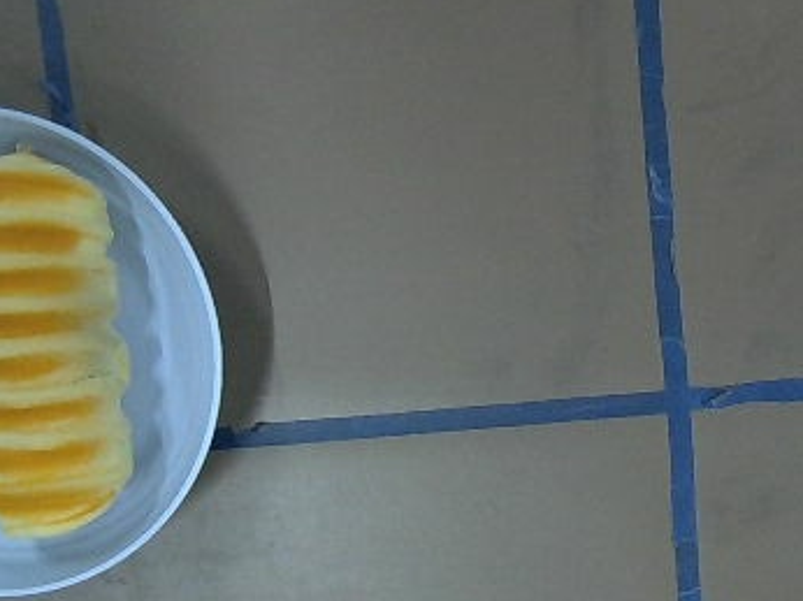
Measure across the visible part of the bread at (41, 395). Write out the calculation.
Physical span ≈ 15.1 cm
Edge pixels: (20, 151), (54, 535)
Apparent span = √((54 − 20)² + (535 − 151)²) = 386 px
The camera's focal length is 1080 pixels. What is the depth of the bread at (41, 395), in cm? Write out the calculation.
Distance = focal length × physical span / apparent span = 1080 × 15.1 / 386 = 42.2 cm
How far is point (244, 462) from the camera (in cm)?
46.6
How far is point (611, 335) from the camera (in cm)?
45.3
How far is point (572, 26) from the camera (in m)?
0.435
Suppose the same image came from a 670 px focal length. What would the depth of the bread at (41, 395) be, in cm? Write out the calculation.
Distance = focal length × physical span / apparent span = 670 × 15.1 / 386 = 26.2 cm
